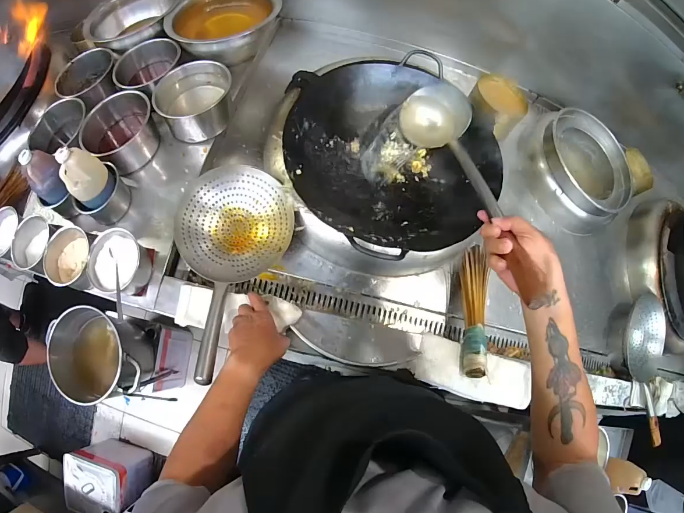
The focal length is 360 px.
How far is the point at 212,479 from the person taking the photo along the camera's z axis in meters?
0.351

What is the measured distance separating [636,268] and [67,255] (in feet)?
5.206

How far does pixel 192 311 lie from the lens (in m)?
0.639

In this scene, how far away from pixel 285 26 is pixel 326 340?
925 millimetres

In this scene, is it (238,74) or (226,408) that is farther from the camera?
(238,74)

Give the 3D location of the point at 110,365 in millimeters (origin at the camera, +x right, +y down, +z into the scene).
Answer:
(-689, 308, 863)

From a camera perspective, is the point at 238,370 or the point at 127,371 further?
the point at 127,371

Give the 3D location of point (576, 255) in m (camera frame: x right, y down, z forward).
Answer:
(0.671, -0.021, 0.866)

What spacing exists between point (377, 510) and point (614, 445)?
3.139ft

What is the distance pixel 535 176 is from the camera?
86.9cm

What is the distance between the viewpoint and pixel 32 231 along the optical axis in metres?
0.596

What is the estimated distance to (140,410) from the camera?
4.102 feet

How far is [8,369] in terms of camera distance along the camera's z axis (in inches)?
44.64

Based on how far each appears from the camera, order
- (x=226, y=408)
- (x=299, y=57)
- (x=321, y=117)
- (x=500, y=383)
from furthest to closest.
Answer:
(x=299, y=57) → (x=321, y=117) → (x=500, y=383) → (x=226, y=408)

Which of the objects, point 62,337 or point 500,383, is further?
point 62,337

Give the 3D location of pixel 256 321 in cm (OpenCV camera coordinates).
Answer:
(-13.9, 10.3, 56.0)

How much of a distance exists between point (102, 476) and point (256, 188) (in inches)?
42.37

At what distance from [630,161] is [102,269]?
4.828 ft

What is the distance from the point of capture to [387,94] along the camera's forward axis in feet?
2.461

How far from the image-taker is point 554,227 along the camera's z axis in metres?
0.885

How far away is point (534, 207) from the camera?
0.887 m

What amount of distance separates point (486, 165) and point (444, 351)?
15.26 inches

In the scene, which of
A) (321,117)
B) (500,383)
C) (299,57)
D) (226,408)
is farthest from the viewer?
(299,57)
